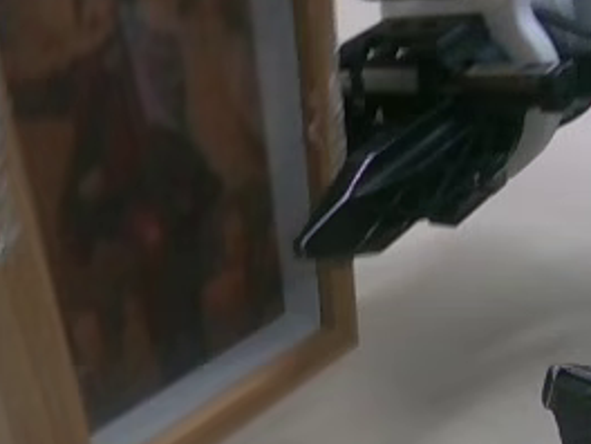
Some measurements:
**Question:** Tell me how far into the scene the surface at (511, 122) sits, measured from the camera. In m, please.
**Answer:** 0.288 m or so.

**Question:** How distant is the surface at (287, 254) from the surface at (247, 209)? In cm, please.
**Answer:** roughly 2.2 cm

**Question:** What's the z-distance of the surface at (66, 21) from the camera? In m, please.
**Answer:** I'd say 0.196 m.

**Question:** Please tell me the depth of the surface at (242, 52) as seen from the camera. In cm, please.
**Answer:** I'd say 23.6 cm.

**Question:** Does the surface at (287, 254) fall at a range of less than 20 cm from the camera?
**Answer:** Nope

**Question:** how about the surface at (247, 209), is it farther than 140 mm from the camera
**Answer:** Yep

